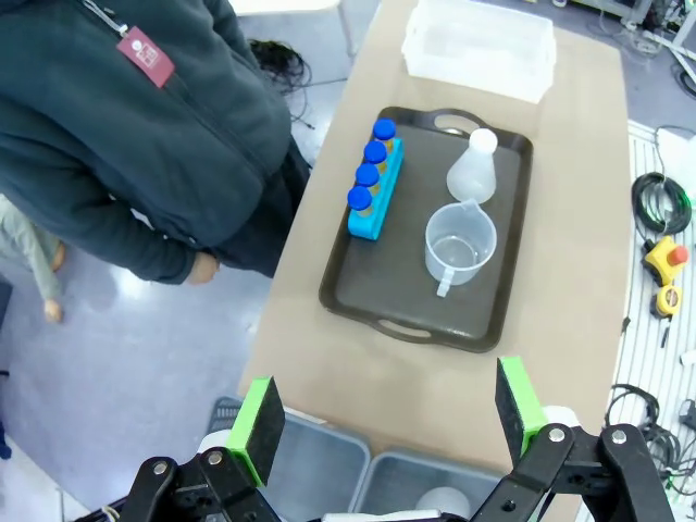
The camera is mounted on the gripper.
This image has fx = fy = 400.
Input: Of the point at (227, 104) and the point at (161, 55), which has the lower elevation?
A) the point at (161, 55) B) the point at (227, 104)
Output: B)
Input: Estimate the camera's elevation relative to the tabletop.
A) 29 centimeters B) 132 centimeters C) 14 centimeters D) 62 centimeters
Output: D)
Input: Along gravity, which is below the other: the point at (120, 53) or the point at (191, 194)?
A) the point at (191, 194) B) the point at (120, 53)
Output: A)
